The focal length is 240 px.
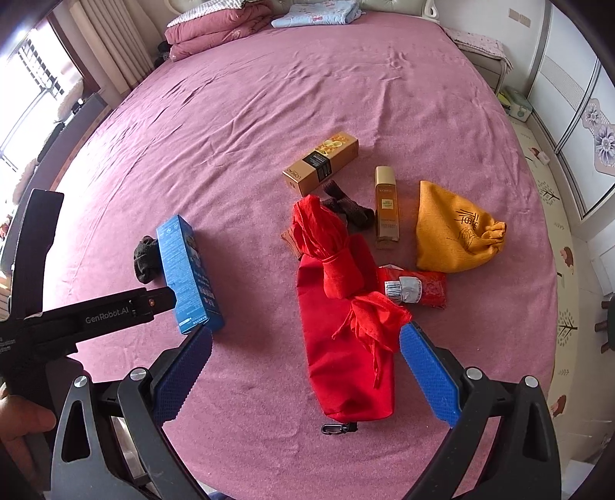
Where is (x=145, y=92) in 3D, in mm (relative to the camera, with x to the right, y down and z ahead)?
(-909, -941, 845)

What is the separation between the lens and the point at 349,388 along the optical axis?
0.216 meters

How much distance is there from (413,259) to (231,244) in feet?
0.818

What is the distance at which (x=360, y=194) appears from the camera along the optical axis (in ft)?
1.068

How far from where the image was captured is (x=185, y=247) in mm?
289

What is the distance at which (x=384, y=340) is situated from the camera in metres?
0.194

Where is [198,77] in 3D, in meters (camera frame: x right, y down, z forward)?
(-0.440, -0.744, 0.679)

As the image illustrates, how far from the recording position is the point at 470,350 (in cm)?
21.9

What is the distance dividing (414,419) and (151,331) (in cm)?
38.6

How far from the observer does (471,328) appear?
23.0cm

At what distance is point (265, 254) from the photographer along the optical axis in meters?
0.312

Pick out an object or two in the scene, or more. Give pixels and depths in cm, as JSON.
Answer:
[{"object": "red bag", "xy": [341, 346], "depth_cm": 23.3}]

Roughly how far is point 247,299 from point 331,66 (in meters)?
0.651

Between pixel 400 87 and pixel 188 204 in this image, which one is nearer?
pixel 188 204

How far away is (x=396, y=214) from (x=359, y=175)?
0.100m

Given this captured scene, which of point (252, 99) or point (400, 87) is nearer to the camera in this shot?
point (400, 87)

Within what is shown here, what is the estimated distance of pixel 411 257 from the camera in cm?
27.9
